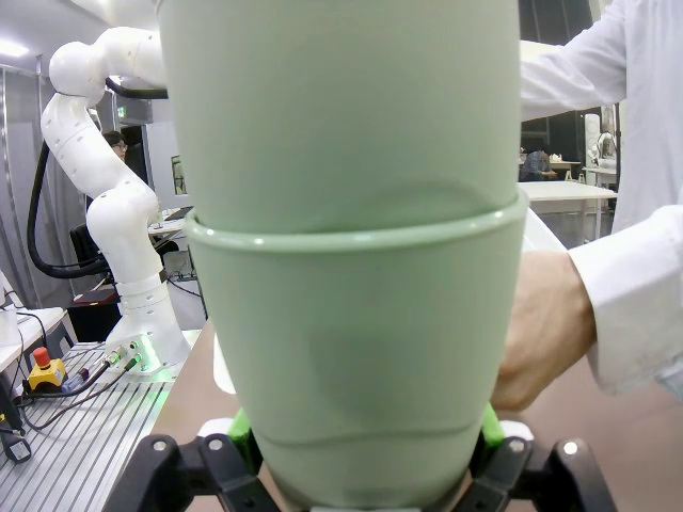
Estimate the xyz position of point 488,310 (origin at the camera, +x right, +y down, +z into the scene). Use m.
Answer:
(0.027, 0.008, 0.067)

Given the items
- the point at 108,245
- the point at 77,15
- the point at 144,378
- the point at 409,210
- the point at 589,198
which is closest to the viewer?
the point at 409,210

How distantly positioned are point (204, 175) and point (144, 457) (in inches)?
2.80

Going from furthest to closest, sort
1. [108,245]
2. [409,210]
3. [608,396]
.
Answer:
1. [108,245]
2. [608,396]
3. [409,210]

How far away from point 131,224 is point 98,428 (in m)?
0.398

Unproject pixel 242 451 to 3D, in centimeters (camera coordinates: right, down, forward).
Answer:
(-2.8, 5.1, 9.7)

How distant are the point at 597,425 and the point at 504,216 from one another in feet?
1.260

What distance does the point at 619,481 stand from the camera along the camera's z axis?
0.778ft

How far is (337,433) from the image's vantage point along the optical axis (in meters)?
0.074

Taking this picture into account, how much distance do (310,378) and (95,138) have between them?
81.7 cm

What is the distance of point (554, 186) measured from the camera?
2069 mm

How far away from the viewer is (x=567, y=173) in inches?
229.96

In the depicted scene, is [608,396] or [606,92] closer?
[608,396]

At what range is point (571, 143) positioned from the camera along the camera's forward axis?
575.6 cm

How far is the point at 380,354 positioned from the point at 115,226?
28.72 inches

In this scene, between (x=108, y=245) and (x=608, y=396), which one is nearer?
(x=608, y=396)

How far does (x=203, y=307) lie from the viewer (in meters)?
2.487

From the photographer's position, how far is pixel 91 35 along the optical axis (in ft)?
9.162

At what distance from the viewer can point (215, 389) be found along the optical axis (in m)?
0.465

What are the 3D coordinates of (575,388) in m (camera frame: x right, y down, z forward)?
(0.272, 0.139, 0.374)

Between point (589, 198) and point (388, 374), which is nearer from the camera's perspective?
point (388, 374)

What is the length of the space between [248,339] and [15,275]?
4268mm

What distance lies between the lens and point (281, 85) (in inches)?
1.92
